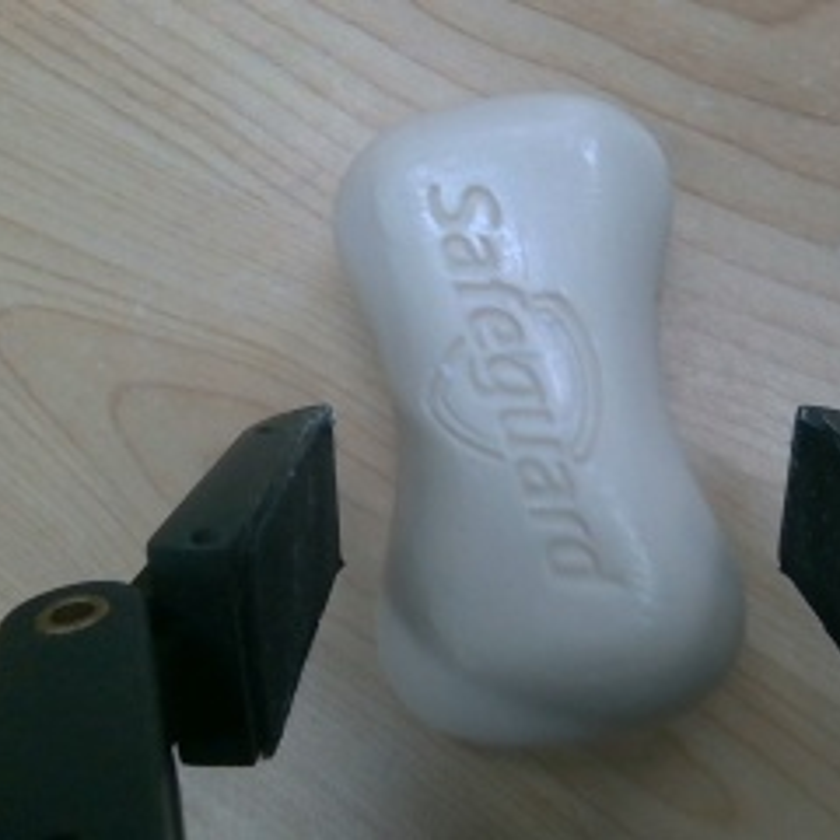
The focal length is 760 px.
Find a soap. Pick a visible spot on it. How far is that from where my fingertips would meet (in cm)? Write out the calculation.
Where the fingertips would meet: at (562, 463), depth ~ 11.2 cm
Soap: at (561, 621), depth ~ 9.5 cm
Forward = object depth - fingertip depth = 9.5 - 11.2 = -1.7 cm
Right of the fingertips ~ -0.1 cm
Down from the fingertips ~ 1.9 cm
Straight-line distance = sqrt(forward**2 + right**2 + down**2) = sqrt((-1.7)**2 + (-0.1)**2 + 1.9**2) = 2.6 cm
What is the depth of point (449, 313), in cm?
10.0
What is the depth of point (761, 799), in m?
0.117
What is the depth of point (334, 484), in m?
0.099
